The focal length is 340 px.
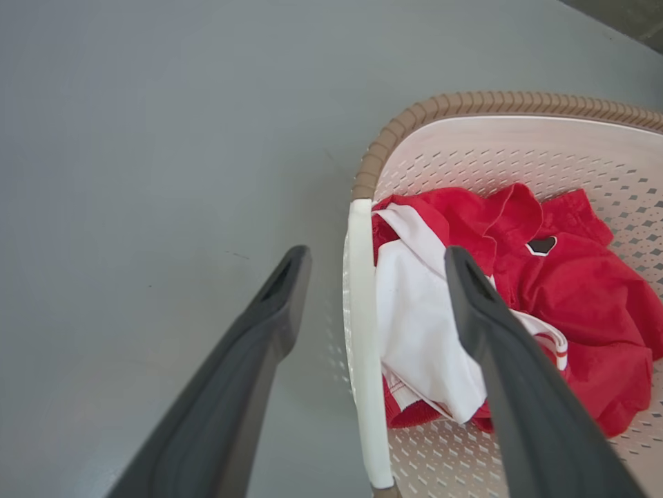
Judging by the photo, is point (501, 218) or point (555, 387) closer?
point (555, 387)

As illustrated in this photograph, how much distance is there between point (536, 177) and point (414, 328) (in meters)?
0.157

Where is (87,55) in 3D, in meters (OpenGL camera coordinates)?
(-0.182, 0.144, -0.257)

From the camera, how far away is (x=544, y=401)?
5.7cm

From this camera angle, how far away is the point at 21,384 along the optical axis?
0.230 metres

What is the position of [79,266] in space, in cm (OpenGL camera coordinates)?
(-17.1, -1.2, -24.3)

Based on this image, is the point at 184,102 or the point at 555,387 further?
the point at 184,102

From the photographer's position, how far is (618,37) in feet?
1.252

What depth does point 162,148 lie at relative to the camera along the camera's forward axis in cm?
26.1

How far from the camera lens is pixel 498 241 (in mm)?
257

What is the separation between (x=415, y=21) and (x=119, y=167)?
0.969 ft

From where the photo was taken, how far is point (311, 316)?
26.7 centimetres

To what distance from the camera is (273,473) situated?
250mm

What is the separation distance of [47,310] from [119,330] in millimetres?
47

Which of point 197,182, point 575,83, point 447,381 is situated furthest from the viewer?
point 575,83

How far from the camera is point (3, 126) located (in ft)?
0.793

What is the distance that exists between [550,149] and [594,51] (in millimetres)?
277

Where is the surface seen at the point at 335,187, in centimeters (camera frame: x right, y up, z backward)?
(0.4, 5.2, -28.4)

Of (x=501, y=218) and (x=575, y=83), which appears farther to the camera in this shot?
(x=575, y=83)

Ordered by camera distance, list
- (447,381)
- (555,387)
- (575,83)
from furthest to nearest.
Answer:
(575,83) > (447,381) > (555,387)

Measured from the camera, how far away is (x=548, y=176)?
25.1 centimetres

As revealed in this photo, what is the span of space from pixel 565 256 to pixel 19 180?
1.329ft

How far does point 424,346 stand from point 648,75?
19.47 inches
